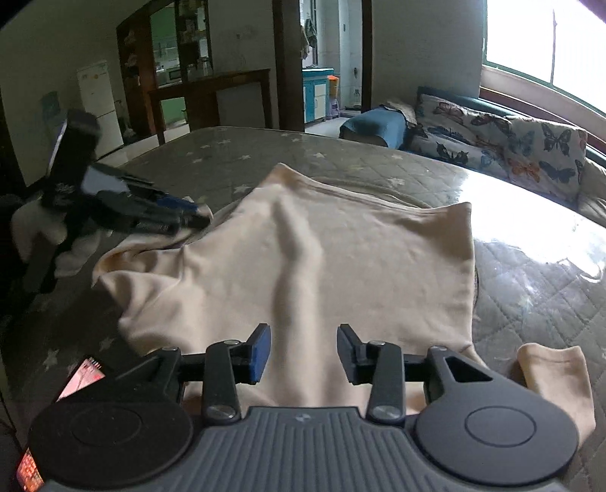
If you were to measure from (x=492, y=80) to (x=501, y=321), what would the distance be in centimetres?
246.3

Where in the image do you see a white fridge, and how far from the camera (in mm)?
[99,101], 2676 mm

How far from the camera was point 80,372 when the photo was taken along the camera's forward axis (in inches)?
6.38

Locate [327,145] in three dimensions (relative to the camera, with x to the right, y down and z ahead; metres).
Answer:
(0.050, -0.236, 0.533)

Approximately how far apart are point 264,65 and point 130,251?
2482 mm

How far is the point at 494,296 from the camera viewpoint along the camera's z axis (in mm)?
221

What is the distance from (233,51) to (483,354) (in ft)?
9.535

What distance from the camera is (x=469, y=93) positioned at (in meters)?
1.362

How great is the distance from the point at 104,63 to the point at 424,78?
158.57 inches

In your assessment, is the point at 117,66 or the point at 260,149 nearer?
the point at 260,149

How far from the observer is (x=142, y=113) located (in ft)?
11.104

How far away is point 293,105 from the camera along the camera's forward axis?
2.272 metres

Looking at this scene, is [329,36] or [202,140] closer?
[202,140]

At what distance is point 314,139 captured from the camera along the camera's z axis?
0.567 metres

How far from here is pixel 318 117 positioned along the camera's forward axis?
123.82 inches

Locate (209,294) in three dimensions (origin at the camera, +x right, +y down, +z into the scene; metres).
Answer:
(-0.082, 0.028, 0.236)

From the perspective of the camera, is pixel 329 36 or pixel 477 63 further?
pixel 329 36

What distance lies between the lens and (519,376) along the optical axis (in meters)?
0.156
